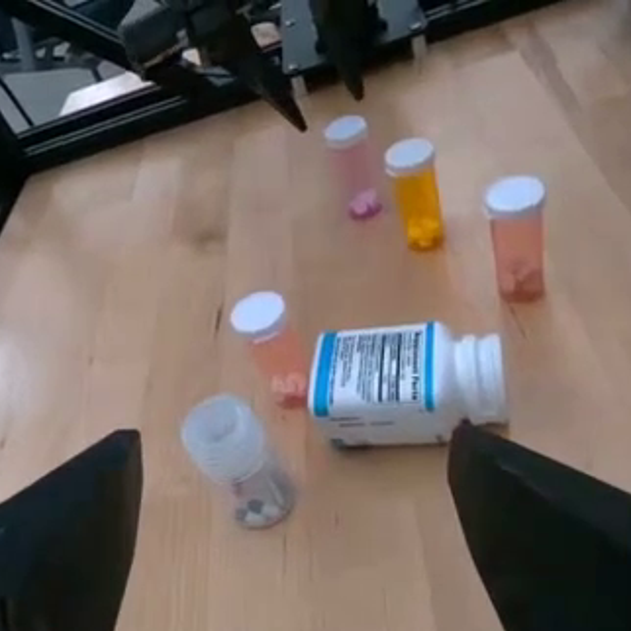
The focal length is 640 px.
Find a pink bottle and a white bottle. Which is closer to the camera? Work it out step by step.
Pink bottle: pixel (357, 175), depth ≈ 40.2 cm
White bottle: pixel (404, 381), depth ≈ 27.1 cm
Depths: 27.1 < 40.2
Answer: white bottle
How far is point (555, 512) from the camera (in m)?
0.078
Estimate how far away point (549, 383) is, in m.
0.289
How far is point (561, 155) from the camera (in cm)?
39.5
